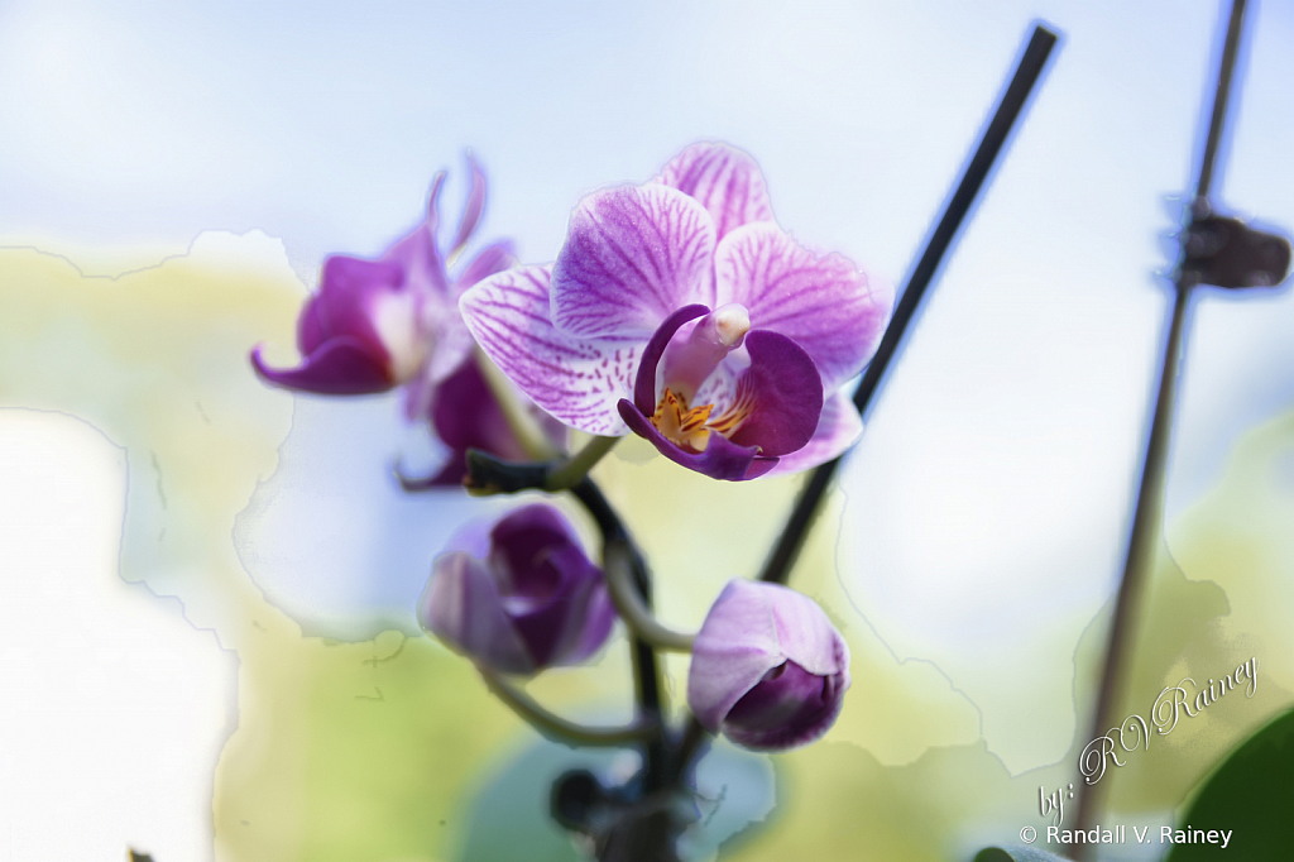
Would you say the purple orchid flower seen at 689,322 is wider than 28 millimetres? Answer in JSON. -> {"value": true}
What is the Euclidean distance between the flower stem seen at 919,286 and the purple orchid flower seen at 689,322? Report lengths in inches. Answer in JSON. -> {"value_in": 1.5}
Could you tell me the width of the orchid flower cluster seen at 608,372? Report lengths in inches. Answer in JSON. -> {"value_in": 3.6}
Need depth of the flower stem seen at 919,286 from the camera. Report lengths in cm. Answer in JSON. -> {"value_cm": 16.9}
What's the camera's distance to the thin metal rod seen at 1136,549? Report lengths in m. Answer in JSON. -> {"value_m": 0.166}
